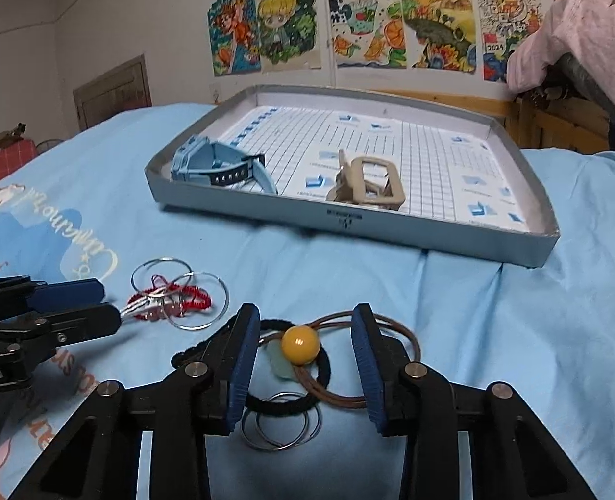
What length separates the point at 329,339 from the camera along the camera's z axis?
0.152 m

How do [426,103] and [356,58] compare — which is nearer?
[426,103]

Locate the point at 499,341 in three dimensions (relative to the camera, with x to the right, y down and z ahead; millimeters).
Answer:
(92, 45, 120)

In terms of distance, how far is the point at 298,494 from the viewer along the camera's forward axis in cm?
8.5

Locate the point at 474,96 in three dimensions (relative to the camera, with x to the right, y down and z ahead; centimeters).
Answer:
(59.0, -53.0, 84.1)

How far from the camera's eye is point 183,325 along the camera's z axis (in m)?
0.167

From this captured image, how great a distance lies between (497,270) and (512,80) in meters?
0.865

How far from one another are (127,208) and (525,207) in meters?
0.386

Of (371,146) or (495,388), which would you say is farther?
(371,146)

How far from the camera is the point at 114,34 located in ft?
3.788

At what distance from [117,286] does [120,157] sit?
0.187m

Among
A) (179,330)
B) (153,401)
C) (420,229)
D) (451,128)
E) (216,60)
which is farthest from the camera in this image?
(216,60)

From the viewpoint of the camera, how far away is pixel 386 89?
953 mm

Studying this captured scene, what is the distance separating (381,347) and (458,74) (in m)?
1.089

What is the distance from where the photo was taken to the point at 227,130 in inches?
13.79

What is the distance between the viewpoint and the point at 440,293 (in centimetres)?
17.2

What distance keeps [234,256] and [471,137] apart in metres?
0.321

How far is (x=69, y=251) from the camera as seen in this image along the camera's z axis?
214mm

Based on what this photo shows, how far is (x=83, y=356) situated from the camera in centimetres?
13.8

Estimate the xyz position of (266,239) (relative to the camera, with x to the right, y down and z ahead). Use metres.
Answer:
(-0.031, -0.008, 0.227)

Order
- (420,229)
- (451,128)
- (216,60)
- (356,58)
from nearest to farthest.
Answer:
1. (420,229)
2. (451,128)
3. (356,58)
4. (216,60)

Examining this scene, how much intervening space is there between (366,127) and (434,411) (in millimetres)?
341

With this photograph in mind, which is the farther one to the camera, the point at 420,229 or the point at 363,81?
the point at 363,81
